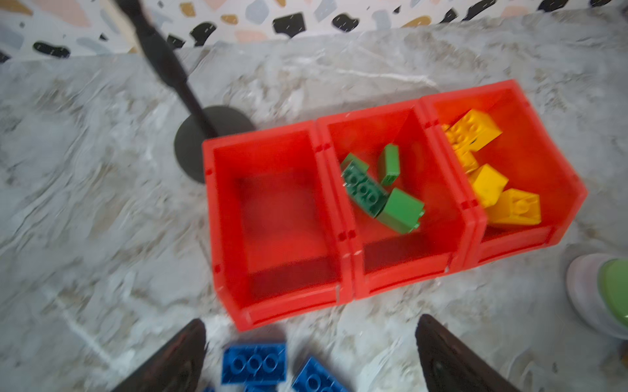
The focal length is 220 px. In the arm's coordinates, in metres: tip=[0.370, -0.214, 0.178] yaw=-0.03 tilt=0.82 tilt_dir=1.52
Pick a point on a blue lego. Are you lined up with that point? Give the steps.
Blue lego: at (253, 364)
Going straight down, the gripper lands at: (305, 310)
Error right in the picture: about -0.052 m
Error up in the picture: about -0.047 m
Picture right, in the arm's axes = (cos(yaw), sin(yaw)) = (cos(-0.03), sin(-0.03)) = (1.000, -0.030)
Picture up, in the arm's axes = (-sin(yaw), cos(yaw)) = (0.030, 1.000)
Move = error right * picture right + error up * picture up = -0.052 * (1.000, -0.030) + (-0.047) * (0.030, 1.000) = (-0.053, -0.045) m
Target = tip + move = (0.370, -0.214) + (-0.053, -0.045) = (0.317, -0.259) m
Distance to move = sqrt((-0.053)^2 + (-0.045)^2) = 0.070 m
Lined up (within 0.02 m)? 0.070 >= 0.02, so no
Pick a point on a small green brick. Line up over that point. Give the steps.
Small green brick: at (389, 170)
Going straight down, the gripper lands at: (305, 310)
Error right in the picture: about 0.103 m
Error up in the picture: about 0.145 m
Picture right, in the arm's axes = (cos(yaw), sin(yaw)) = (cos(-0.03), sin(-0.03)) = (1.000, -0.030)
Picture up, in the arm's axes = (-sin(yaw), cos(yaw)) = (0.030, 1.000)
Move = error right * picture right + error up * picture up = 0.103 * (1.000, -0.030) + 0.145 * (0.030, 1.000) = (0.107, 0.142) m
Target = tip + move = (0.370, -0.214) + (0.107, 0.142) = (0.477, -0.072) m
Distance to move = sqrt(0.107^2 + 0.142^2) = 0.178 m
Already lined up (within 0.02 m)? 0.178 >= 0.02, so no
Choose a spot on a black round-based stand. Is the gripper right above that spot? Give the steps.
Black round-based stand: at (230, 121)
Going straight down, the gripper lands at: (305, 310)
Error right in the picture: about -0.105 m
Error up in the picture: about 0.228 m
Picture right, in the arm's axes = (cos(yaw), sin(yaw)) = (cos(-0.03), sin(-0.03)) = (1.000, -0.030)
Picture up, in the arm's axes = (-sin(yaw), cos(yaw)) = (0.030, 1.000)
Move = error right * picture right + error up * picture up = -0.105 * (1.000, -0.030) + 0.228 * (0.030, 1.000) = (-0.098, 0.231) m
Target = tip + move = (0.370, -0.214) + (-0.098, 0.231) = (0.272, 0.017) m
Distance to move = sqrt((-0.098)^2 + 0.231^2) = 0.251 m
Lined up (within 0.02 m)? 0.251 >= 0.02, so no
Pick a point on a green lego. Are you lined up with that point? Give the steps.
Green lego: at (402, 211)
Going straight down, the gripper lands at: (305, 310)
Error right in the picture: about 0.111 m
Error up in the picture: about 0.095 m
Picture right, in the arm's axes = (cos(yaw), sin(yaw)) = (cos(-0.03), sin(-0.03)) = (1.000, -0.030)
Picture up, in the arm's axes = (-sin(yaw), cos(yaw)) = (0.030, 1.000)
Move = error right * picture right + error up * picture up = 0.111 * (1.000, -0.030) + 0.095 * (0.030, 1.000) = (0.114, 0.092) m
Target = tip + move = (0.370, -0.214) + (0.114, 0.092) = (0.484, -0.122) m
Distance to move = sqrt(0.114^2 + 0.092^2) = 0.146 m
Lined up (within 0.02 m)? 0.146 >= 0.02, so no
